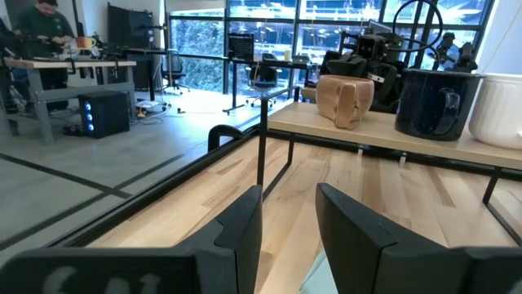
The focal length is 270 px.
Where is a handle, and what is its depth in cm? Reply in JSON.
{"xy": [450, 113], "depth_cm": 32.1}
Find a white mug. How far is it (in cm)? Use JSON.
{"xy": [495, 122], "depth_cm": 31.6}
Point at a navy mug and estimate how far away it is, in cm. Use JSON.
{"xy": [437, 95], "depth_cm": 34.2}
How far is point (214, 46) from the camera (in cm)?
450.1
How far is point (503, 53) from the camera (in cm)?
304.0
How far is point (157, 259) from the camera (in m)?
0.035
